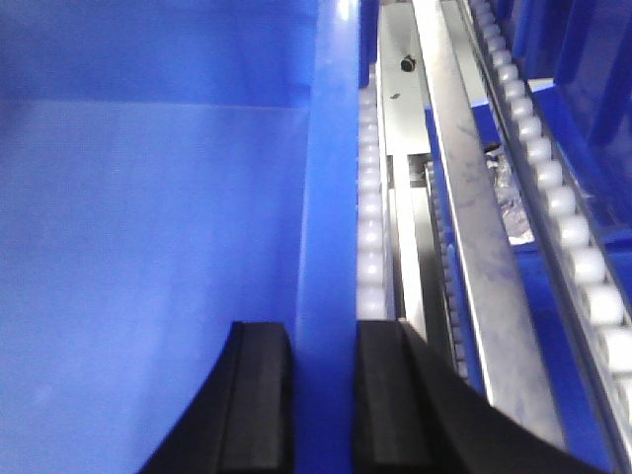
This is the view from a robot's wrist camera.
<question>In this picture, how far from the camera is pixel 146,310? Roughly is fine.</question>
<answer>That's 28cm.</answer>
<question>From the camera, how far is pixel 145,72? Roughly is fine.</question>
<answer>33cm.</answer>
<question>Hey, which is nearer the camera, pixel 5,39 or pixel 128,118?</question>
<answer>Pixel 5,39, I think.</answer>
